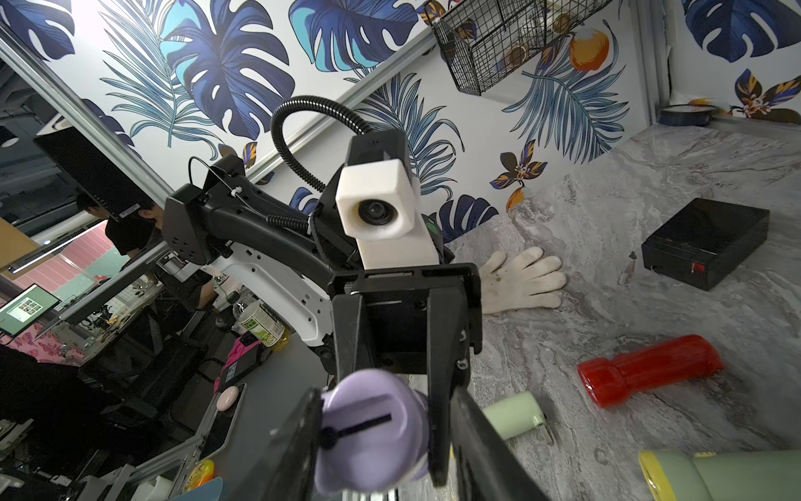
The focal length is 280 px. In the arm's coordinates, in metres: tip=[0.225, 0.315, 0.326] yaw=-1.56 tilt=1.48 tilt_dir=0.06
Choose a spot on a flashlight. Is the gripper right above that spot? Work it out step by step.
Flashlight: pixel (368, 429)
Where the gripper would land: (392, 408)
Offset right in the picture ~ -0.010 m
Offset up in the picture ~ -0.004 m
Picture right, in the arm's axes = (cos(yaw), sin(yaw)) = (cos(-1.56), sin(-1.56)) = (0.011, -1.000)
Picture up, in the arm's axes = (-sin(yaw), cos(yaw)) = (1.000, 0.011)
Move = offset right * picture right + offset up * picture up = -0.010 * (0.011, -1.000) + (-0.004) * (1.000, 0.011) = (-0.004, 0.010) m
New position = tip + move = (0.225, 0.315) + (-0.004, 0.010) = (0.221, 0.325) m
Length of the move = sqrt((-0.004)**2 + 0.010**2) = 0.011 m
Lined up (within 0.02 m)? 0.011 < 0.02, so yes
